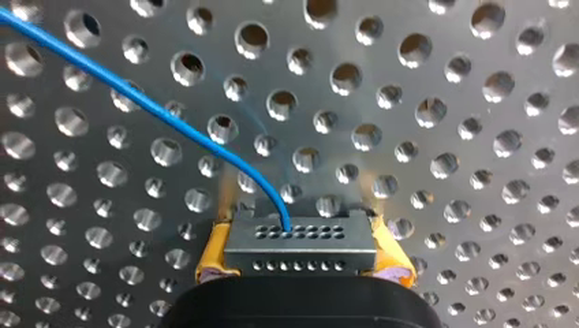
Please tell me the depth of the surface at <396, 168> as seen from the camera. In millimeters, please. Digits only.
136

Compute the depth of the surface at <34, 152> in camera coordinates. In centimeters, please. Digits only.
13.0

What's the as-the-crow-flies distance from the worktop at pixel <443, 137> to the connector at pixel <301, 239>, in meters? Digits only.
0.056

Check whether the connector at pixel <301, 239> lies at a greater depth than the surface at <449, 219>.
nope

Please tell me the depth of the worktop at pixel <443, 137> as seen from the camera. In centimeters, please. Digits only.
13.0

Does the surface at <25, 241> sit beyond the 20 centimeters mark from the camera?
nope

